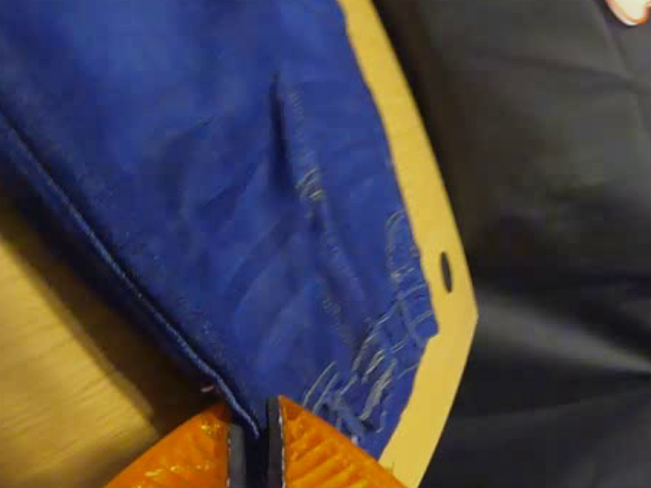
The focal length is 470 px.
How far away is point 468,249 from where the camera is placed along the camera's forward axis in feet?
2.378

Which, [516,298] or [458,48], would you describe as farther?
[516,298]

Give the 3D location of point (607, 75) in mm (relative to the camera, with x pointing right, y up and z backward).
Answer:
(393, 242, -502)

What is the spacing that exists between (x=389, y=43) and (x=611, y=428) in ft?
2.723

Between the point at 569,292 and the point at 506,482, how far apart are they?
384 millimetres

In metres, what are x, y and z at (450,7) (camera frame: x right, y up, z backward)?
(0.187, 0.365, -0.550)

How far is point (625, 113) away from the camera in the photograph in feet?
1.684

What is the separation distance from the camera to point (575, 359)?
73.7 centimetres

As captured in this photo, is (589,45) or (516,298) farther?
(516,298)

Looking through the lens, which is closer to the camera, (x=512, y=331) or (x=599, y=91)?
(x=599, y=91)

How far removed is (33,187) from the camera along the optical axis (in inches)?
3.95

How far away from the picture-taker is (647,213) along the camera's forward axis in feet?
1.841

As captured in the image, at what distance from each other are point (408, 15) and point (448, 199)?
0.319m

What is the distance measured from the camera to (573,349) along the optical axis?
28.84 inches

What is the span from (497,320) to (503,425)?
0.236 meters

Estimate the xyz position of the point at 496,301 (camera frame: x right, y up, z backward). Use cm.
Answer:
(29.6, -11.5, -75.5)

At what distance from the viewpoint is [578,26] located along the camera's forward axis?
0.487m

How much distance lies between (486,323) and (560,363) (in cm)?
18.2

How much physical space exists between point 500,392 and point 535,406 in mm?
80

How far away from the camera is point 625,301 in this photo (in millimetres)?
651

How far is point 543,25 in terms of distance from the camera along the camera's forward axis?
0.507 m
